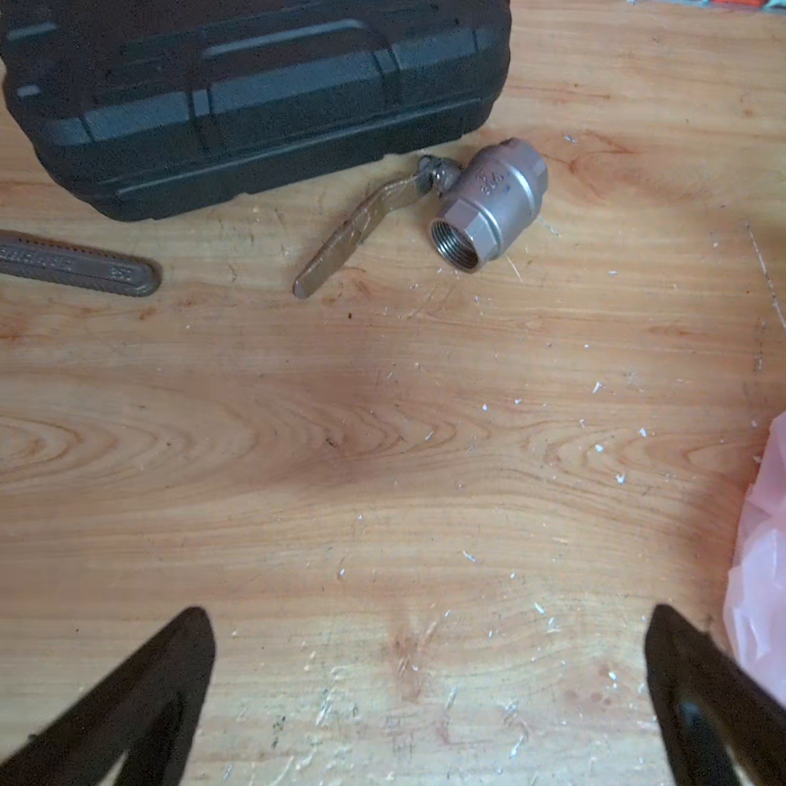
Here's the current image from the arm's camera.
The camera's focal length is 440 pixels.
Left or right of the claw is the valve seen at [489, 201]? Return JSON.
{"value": "right"}

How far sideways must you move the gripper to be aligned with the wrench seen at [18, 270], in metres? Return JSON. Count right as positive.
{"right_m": -0.213}

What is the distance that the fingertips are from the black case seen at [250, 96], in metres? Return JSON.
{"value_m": 0.220}

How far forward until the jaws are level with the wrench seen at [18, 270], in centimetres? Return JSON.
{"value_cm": 17.0}

